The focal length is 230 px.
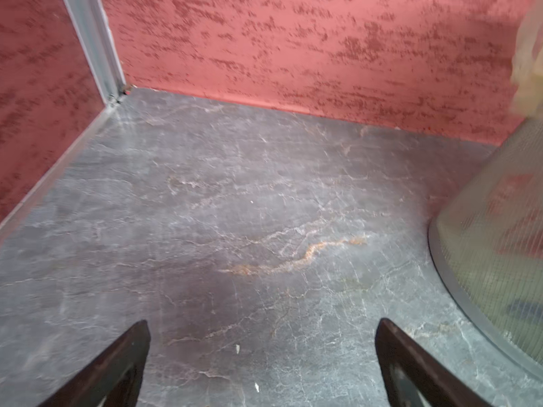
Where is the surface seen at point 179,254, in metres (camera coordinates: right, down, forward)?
(-0.095, 0.049, 0.232)

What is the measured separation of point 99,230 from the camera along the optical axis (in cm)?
23.2

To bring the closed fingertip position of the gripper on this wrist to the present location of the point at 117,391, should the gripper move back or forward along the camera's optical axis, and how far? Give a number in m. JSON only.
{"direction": "back", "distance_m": 0.017}

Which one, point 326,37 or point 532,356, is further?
point 326,37

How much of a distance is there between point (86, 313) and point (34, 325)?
3.6cm

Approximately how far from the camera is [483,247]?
0.22 metres

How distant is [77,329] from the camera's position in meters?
0.18

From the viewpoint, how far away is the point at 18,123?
27.2 cm

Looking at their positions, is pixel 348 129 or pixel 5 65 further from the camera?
pixel 348 129

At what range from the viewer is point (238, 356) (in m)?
0.19

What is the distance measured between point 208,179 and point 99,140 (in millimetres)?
167

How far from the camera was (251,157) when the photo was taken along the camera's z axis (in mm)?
338

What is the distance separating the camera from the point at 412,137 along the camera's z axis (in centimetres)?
44.0

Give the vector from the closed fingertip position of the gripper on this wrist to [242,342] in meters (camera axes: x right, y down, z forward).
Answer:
(-0.020, 0.060, 0.100)

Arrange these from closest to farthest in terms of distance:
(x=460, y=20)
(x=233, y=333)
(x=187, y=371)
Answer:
(x=187, y=371) → (x=233, y=333) → (x=460, y=20)

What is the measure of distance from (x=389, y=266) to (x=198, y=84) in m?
0.42

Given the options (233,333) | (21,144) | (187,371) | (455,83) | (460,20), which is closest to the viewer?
(187,371)

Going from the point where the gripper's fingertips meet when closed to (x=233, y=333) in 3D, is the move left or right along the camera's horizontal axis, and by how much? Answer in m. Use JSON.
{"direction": "left", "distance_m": 0.029}

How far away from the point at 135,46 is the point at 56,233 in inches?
12.81

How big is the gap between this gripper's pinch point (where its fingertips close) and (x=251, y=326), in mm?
121

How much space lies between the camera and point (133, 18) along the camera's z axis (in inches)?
13.99

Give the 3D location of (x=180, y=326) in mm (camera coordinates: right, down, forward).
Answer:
(-78, 98, 193)

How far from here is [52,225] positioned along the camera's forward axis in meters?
0.23

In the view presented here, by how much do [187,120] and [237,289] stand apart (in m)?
0.27

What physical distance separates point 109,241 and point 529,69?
0.39 meters

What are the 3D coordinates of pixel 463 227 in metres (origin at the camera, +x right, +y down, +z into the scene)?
(0.199, 0.024, 0.248)
